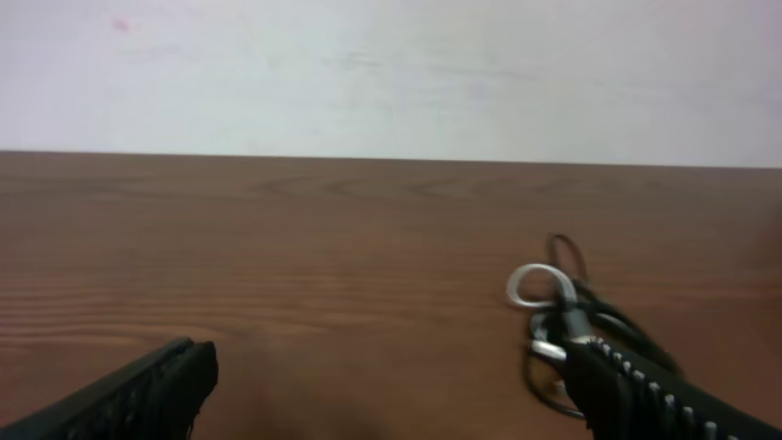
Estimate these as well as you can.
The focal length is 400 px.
- L/R offset to the wooden side board at (330,263) from the tips? [cm] Answer in a sentence.
- Seen from the wrist camera, the wooden side board at (330,263) is offset from the fingertips by 6.3cm to the left.
